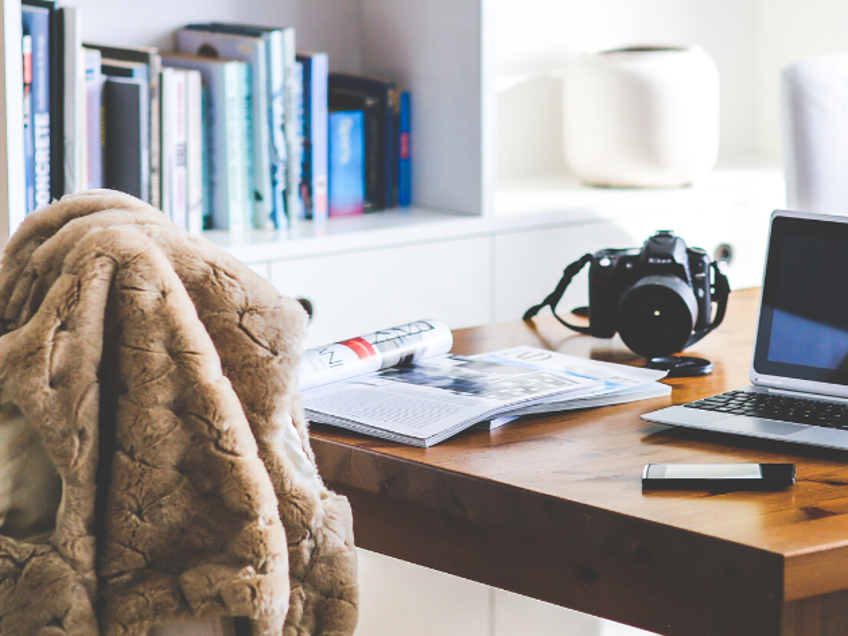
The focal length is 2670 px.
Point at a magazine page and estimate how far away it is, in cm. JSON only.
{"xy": [435, 396], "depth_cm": 265.1}
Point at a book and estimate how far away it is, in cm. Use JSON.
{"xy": [39, 101], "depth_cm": 354.5}
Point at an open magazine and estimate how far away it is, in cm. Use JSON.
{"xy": [451, 384], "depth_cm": 269.6}
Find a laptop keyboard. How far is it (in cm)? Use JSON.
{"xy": [816, 414], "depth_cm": 260.8}
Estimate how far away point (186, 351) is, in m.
2.21
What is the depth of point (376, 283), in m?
3.88
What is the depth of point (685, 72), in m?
4.26
